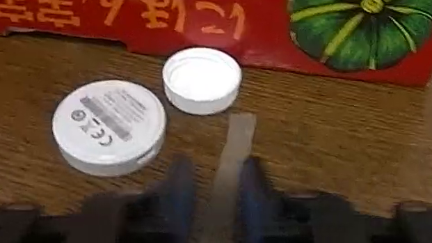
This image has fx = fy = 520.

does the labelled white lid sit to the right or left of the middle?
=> left
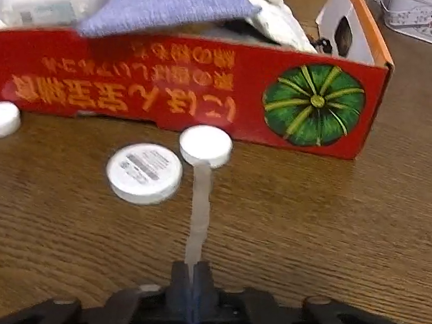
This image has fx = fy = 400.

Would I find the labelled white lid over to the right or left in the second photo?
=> left
